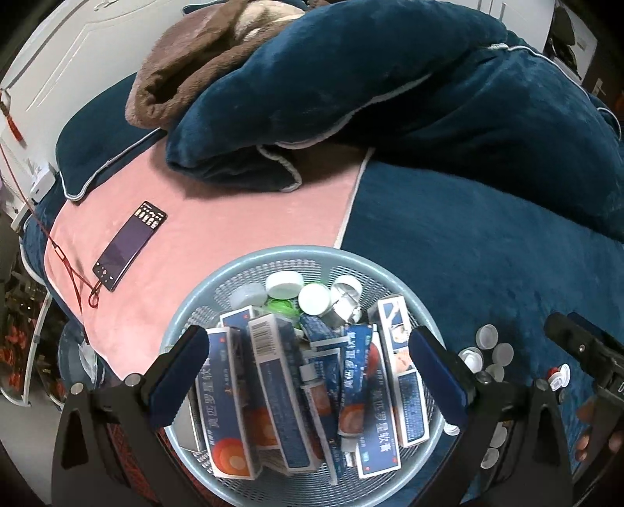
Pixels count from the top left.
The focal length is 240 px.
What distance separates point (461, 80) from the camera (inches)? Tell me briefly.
Depth: 9.0 in.
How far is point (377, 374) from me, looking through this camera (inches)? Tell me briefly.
Close to 6.7 in.
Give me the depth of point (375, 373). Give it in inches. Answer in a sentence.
It's roughly 6.8 in from the lens.
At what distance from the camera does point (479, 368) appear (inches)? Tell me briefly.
8.7 in, roughly.
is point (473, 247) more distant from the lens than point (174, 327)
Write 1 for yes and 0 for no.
1
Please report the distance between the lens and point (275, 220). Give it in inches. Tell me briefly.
13.3 in or so.
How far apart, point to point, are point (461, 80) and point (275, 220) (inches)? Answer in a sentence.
The distance is about 14.3 in.
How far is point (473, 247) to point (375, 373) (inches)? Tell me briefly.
Approximately 10.8 in.
